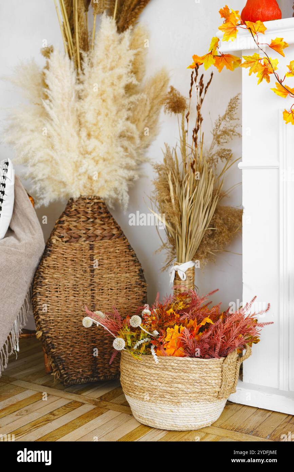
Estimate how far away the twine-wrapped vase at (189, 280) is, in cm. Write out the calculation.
Edge pixels: (194, 266), (174, 294)
Actual span ≈ 10.4 cm
Apparent span = √((194 − 174)² + (294 − 266)²) = 34 px
Focal length ≈ 970 px
Distance from the camera = focal length × actual span ÷ apparent span = 970 × 10.4 ÷ 34 = 296.7 cm
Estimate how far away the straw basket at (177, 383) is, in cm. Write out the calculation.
Edge pixels: (120, 358), (251, 354)
Actual span ≈ 34.4 cm
Apparent span = √((251 − 120)² + (358 − 354)²) = 131 px
Distance from the camera = focal length × actual span ÷ apparent span = 970 × 34.4 ÷ 131 = 254.7 cm
